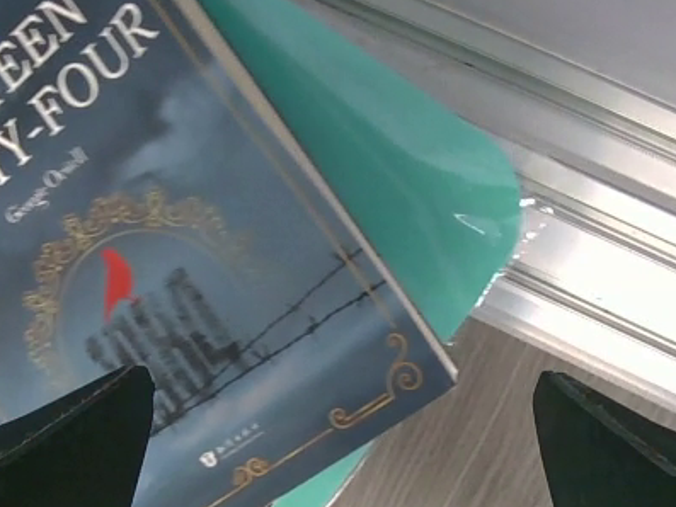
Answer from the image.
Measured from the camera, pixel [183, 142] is 8.0 inches away.
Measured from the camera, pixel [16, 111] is 8.5 inches away.
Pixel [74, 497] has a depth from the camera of 4.2 inches.
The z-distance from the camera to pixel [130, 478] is 5.3 inches.
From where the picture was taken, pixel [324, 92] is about 9.8 inches away.
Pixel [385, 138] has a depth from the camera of 9.7 inches.
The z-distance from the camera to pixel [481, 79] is 9.6 inches.
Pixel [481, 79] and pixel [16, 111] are 6.1 inches apart.
